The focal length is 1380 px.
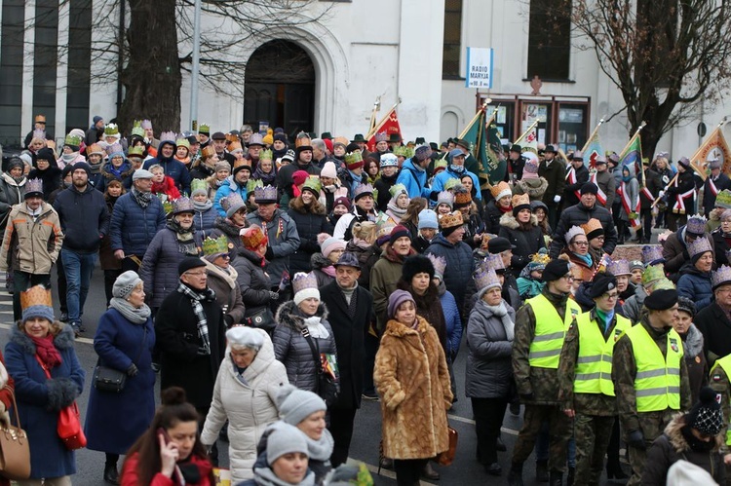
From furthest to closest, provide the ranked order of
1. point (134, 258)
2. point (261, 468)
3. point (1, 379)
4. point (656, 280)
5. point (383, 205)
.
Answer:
point (383, 205) → point (134, 258) → point (656, 280) → point (1, 379) → point (261, 468)

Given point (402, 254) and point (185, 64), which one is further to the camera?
point (185, 64)

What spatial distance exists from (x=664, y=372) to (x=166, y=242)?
5.15 meters

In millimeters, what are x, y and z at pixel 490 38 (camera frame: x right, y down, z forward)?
(3720, -6080, 41062)

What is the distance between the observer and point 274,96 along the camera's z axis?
35000 millimetres

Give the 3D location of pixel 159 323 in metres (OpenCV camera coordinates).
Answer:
(-1.54, 0.61, 10.35)

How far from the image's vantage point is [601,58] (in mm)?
40656

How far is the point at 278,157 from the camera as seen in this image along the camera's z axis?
830 inches

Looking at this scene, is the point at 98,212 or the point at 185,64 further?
the point at 185,64

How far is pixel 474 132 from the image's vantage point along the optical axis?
22.8 metres

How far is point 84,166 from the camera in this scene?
50.9 ft

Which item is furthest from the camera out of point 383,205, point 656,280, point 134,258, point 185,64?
point 185,64

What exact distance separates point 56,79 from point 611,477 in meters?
25.2

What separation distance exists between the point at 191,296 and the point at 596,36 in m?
30.7

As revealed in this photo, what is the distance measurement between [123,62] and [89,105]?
3817mm

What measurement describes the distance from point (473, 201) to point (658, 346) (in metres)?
7.89

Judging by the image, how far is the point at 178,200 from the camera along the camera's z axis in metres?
13.2

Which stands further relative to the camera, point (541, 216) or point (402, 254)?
point (541, 216)

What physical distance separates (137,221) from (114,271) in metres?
0.72

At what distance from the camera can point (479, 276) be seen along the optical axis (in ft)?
36.8

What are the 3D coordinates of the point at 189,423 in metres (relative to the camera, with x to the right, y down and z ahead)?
(-0.89, 0.91, 6.98)

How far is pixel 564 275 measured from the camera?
34.9 feet

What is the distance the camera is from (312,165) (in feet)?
60.5
